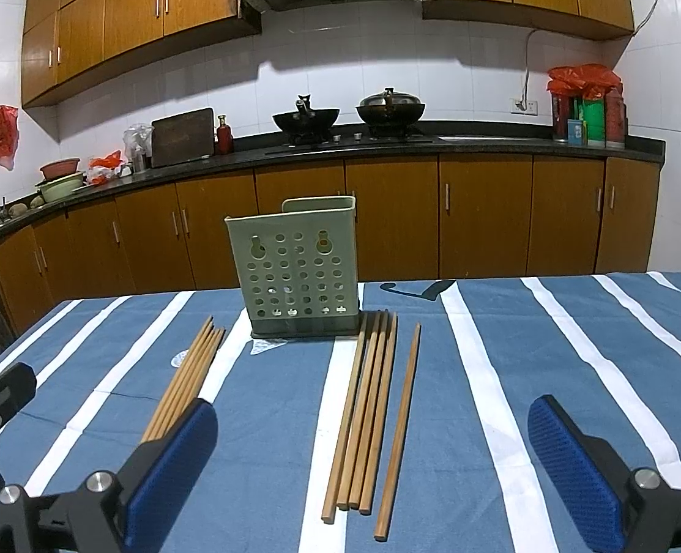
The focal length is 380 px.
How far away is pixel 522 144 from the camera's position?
1.458 metres

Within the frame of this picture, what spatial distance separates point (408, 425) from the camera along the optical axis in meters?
0.281

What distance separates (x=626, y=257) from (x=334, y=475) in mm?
1935

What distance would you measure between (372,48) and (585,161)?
4.081 feet

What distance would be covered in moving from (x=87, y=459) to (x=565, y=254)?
183.1 cm

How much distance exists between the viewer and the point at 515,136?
1863 millimetres

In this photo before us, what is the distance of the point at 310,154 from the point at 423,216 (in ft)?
1.755

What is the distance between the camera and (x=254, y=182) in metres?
1.538

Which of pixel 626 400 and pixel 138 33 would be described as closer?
pixel 626 400

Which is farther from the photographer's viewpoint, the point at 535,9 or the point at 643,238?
the point at 643,238

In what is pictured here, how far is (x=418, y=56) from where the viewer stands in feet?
5.820

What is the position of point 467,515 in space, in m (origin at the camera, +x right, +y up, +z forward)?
(0.079, -0.152, 0.194)

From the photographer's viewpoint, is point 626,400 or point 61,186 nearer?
point 626,400

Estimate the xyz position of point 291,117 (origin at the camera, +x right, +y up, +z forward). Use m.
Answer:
(-0.230, 0.717, 1.587)

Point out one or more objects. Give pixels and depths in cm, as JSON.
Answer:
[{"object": "pale green perforated utensil holder", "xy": [296, 269], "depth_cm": 39.4}]

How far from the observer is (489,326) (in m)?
0.410

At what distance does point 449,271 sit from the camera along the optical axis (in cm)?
162.6

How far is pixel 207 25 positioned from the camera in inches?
58.46
